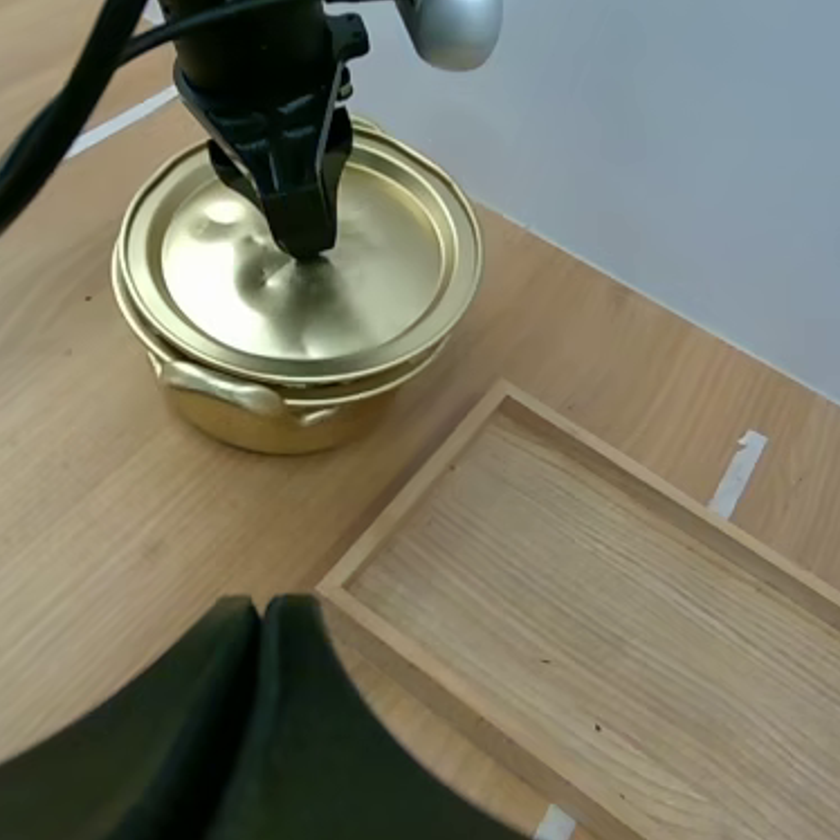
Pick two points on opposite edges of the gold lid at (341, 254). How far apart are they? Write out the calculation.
Actual span ≈ 16.9 cm
Endpoints: (124, 282), (478, 238)
Span in pixels = sqrt((478 - 124)^2 + (282 - 238)^2) = 357 px
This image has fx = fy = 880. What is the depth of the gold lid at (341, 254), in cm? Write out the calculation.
Distance from the camera = focal length * actual span / span in pixels = 880 * 16.9 / 357 = 41.7 cm
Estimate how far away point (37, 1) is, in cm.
67.0
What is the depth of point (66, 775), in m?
0.066
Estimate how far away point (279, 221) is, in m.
0.346
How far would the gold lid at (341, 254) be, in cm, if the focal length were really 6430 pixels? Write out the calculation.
Distance from the camera = focal length * actual span / span in pixels = 6430 * 16.9 / 357 = 304.4 cm
